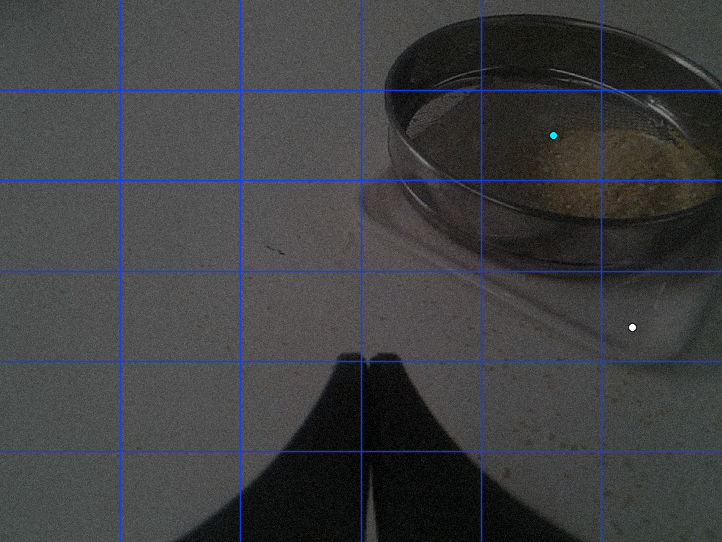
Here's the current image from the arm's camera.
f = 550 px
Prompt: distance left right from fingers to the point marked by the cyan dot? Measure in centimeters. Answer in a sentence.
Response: Taken left-right from the claw, the point marked by the cyan dot is located 12.9 cm right.

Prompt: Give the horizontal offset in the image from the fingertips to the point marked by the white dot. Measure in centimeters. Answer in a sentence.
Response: The left-right offset of the point marked by the white dot with respect to the end effector is 13.3 cm right.

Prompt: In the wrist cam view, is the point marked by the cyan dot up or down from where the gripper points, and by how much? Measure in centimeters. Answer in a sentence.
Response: Viewed through the wrist-mounted camera, the point marked by the cyan dot is displaced vertically from the gripper's boresight by 0.9 cm up.

